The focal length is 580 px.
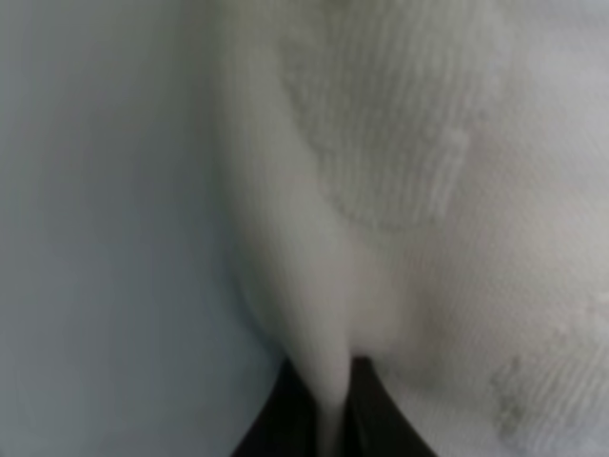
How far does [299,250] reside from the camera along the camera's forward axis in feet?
0.325

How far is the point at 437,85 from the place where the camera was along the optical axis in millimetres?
89

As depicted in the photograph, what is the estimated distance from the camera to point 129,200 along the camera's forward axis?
0.104m

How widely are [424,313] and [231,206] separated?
0.040 m

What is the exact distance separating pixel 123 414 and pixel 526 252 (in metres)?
0.089

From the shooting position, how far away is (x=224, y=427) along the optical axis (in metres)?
0.125

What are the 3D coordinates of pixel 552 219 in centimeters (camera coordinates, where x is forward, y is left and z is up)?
(9.8, -4.1, 0.2)

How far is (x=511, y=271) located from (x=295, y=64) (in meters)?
0.050

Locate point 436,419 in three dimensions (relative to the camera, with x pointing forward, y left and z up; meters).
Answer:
(0.115, -0.025, -0.037)

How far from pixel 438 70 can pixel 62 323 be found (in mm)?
86

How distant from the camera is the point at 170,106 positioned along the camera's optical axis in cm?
9.6

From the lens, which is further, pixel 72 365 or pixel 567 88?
pixel 72 365

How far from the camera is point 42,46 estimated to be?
9.4cm

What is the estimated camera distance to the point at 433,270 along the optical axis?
0.102 m

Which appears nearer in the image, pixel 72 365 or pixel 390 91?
pixel 390 91

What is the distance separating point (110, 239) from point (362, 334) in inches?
1.95

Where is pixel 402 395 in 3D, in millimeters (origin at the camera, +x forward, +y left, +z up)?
(113, -19, -32)

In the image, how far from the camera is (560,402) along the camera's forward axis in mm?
107

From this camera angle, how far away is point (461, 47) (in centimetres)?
8.7
